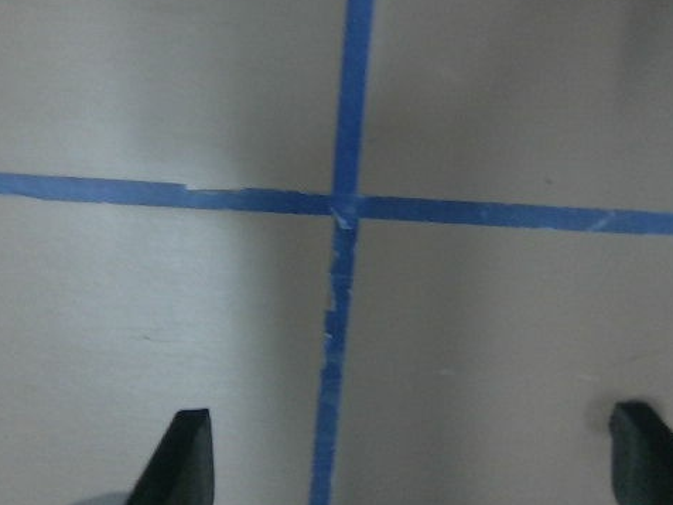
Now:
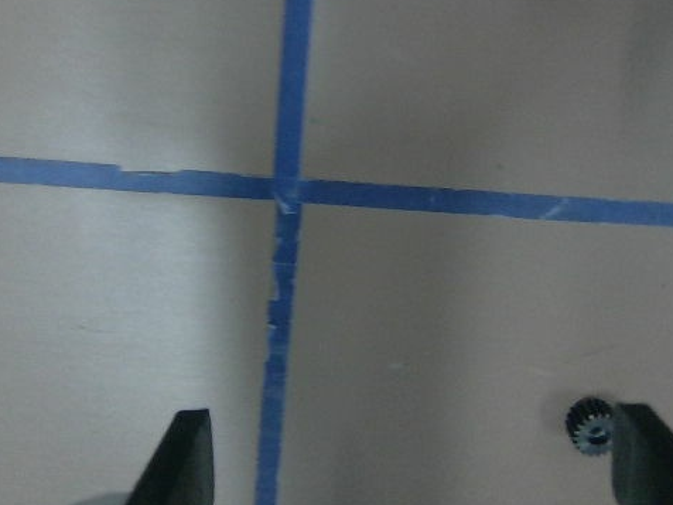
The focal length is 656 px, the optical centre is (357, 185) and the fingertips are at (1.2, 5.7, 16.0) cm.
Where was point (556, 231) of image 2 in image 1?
[601, 243]
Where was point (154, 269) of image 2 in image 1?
[218, 282]
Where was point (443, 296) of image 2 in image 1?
[492, 305]
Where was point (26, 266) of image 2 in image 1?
[94, 280]
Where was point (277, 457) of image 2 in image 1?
[331, 460]
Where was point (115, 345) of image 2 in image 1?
[178, 355]
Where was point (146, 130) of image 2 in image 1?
[211, 151]
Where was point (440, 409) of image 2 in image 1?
[488, 413]
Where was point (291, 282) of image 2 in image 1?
[348, 293]
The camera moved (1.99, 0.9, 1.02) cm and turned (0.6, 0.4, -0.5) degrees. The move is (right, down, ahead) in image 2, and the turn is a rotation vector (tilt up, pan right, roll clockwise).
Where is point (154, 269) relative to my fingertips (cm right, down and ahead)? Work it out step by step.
Same point in image 1: (218, 282)
Lens distortion: small
Without the rotation = (218, 282) rotated by (-0.6, -0.4, 0.5) degrees = (212, 288)
Disparity in x = 212 − 154 = 58 px
Pixels from centre = 212 − 357 = -145 px
Depth = (focal length × move right − pixels from centre × move ahead) / disparity = (656 × 1.99 − (-145) × 1.02) / 58 = (1305.44 − (-147.9)) / 58 = 1453.34 / 58 = 25.1 cm
Right of the camera = (x − centre x) × depth / focal length = (154 − 357) × 25.1 / 656 = -7.8 cm
Down from the camera = (y − centre y) × depth / focal length = (269 − 185) × 25.1 / 656 = 3.2 cm
From the fingertips = (right, down, depth) − fingertips = (-7.8, 3.2, 25.1) − (1.2, 5.7, 16.0) = (-9.0, -2.5, 9.1) cm
Between the fingers? no
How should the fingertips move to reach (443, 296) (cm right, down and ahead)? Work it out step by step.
Same point in image 1: (492, 305)
Lens distortion: small
Without the rotation = (492, 305) rotated by (-0.6, -0.4, 0.5) degrees = (486, 313)
Disparity in x = 486 − 443 = 43 px
Pixels from centre = 486 − 357 = 129 px
Depth = (focal length × move right − pixels from centre × move ahead) / disparity = (656 × 1.99 − 129 × 1.02) / 43 = (1305.44 − 131.58) / 43 = 1173.86 / 43 = 27.3 cm
Right of the camera = (x − centre x) × depth / focal length = (443 − 357) × 27.3 / 656 = 3.6 cm
Down from the camera = (y − centre y) × depth / focal length = (296 − 185) × 27.3 / 656 = 4.6 cm
From the fingertips = (right, down, depth) − fingertips = (3.6, 4.6, 27.3) − (1.2, 5.7, 16.0) = (2.4, -1.1, 11.3) cm
Between the fingers? no
